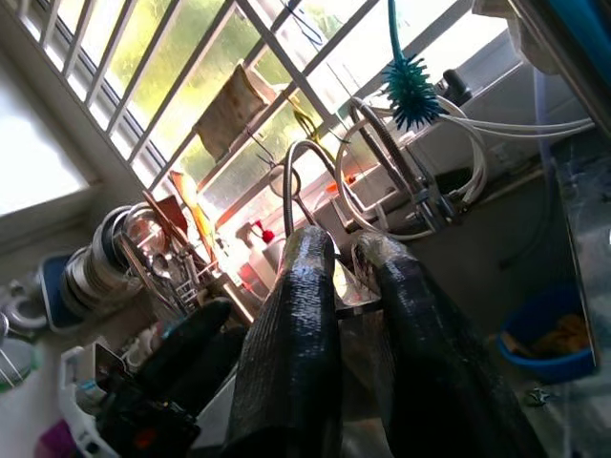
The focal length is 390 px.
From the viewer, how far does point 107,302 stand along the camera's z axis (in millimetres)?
1071

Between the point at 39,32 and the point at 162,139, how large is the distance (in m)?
0.47

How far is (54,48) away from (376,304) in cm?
135.0

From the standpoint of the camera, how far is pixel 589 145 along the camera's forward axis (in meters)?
0.46

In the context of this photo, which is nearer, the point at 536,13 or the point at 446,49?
the point at 536,13

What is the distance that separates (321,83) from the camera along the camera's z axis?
730 millimetres

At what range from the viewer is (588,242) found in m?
0.28

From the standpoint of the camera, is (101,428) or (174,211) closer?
(101,428)

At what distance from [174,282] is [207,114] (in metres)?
0.41

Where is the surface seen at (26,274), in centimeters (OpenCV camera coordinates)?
(-85.0, 16.7, 112.3)

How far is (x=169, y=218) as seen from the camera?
90.8cm

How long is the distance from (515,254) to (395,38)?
370 mm

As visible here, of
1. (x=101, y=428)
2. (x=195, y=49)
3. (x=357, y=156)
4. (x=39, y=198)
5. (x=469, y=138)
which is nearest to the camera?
(x=101, y=428)

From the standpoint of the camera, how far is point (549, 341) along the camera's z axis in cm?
53.0

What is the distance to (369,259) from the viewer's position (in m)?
0.08

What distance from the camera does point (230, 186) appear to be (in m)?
0.95

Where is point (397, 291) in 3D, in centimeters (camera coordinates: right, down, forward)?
(1.7, 1.3, 6.9)

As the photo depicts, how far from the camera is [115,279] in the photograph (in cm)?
95.1

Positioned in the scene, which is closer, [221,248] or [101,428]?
[101,428]

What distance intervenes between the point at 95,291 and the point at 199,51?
69.3 cm

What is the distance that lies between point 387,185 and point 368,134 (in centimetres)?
10.1

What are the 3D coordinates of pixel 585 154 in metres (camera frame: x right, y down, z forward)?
(0.338, -0.079, 0.441)

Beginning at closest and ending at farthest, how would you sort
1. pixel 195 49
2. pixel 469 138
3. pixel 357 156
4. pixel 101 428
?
pixel 101 428
pixel 469 138
pixel 357 156
pixel 195 49
